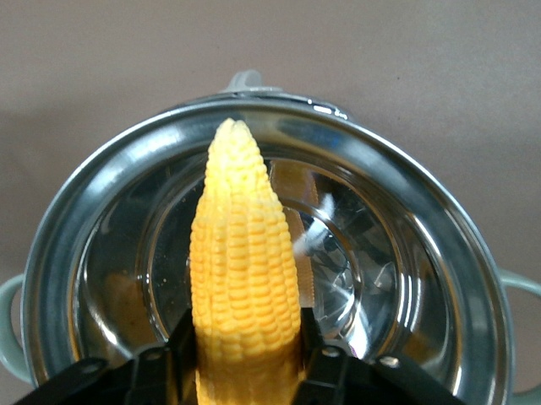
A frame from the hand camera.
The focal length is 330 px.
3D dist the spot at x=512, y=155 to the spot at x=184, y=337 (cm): 27
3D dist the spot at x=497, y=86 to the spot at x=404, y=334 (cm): 20
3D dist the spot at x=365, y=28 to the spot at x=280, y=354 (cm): 24
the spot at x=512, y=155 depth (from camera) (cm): 25
